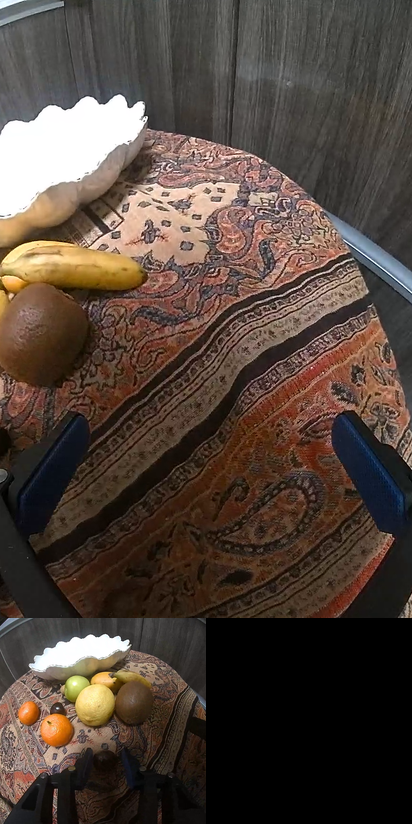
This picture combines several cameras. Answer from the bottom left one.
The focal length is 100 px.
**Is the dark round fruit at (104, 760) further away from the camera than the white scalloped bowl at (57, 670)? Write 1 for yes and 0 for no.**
0

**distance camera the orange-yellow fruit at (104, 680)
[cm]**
I'd say 15.6 cm.

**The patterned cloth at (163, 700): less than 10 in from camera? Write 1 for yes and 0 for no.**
1

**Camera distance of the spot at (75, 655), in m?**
Close to 0.277 m.

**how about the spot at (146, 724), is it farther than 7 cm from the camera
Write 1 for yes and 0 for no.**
1

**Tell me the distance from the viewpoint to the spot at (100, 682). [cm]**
It's 15.7 cm away.

